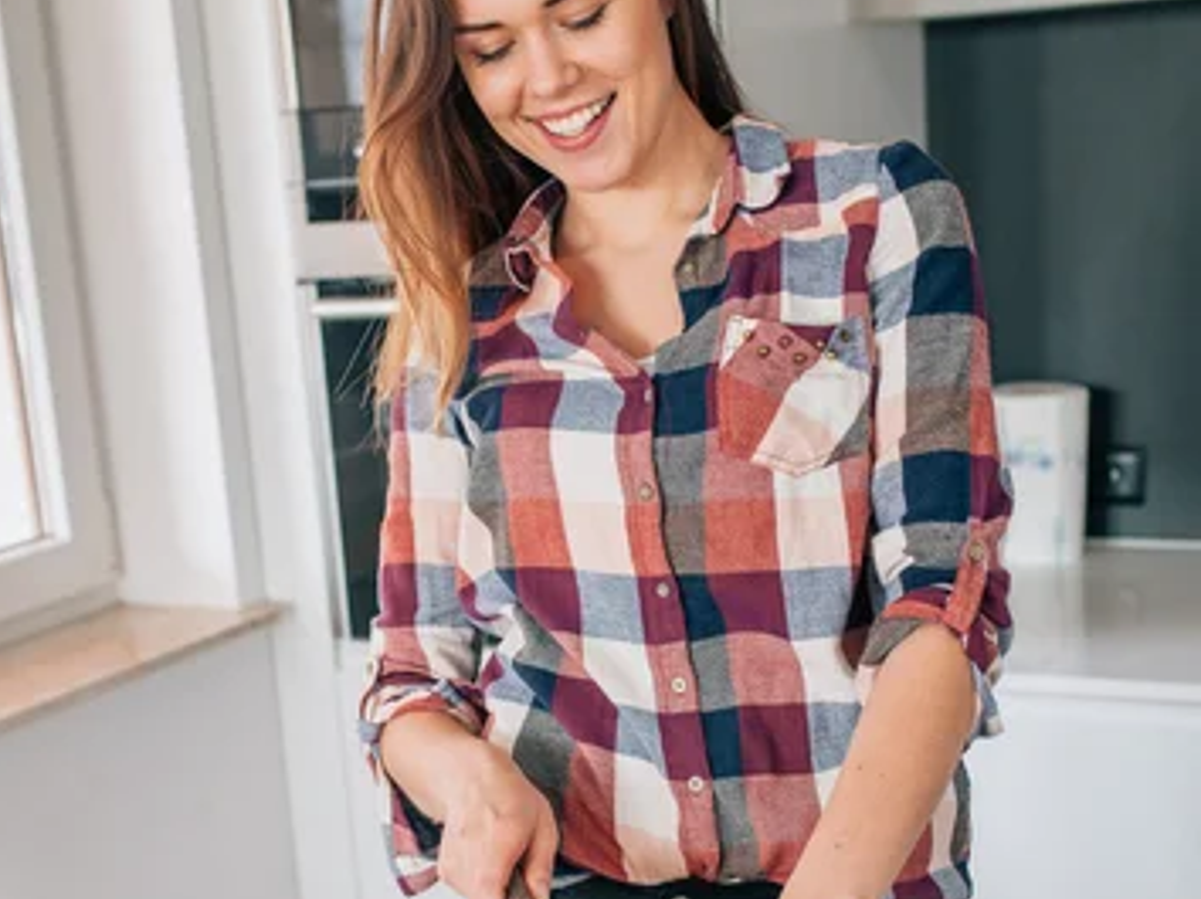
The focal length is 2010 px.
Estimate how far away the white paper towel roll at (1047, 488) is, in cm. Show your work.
Opposite edges: (1039, 383), (1039, 570)
Physical size ≈ 23.3 cm
Size in pixels = 570 - 383 = 187 px
Distance from the camera = focal length × physical size / size in pixels = 2010 × 23.3 / 187 = 250.4 cm
